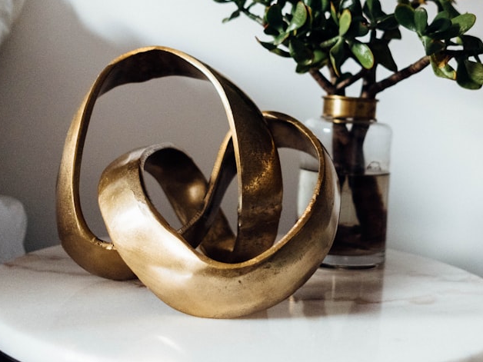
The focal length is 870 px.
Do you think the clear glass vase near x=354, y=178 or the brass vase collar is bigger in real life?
the clear glass vase

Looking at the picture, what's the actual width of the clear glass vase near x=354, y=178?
3.2 inches

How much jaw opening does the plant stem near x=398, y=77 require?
0.4 inches

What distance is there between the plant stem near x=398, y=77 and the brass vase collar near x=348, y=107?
2.1 inches

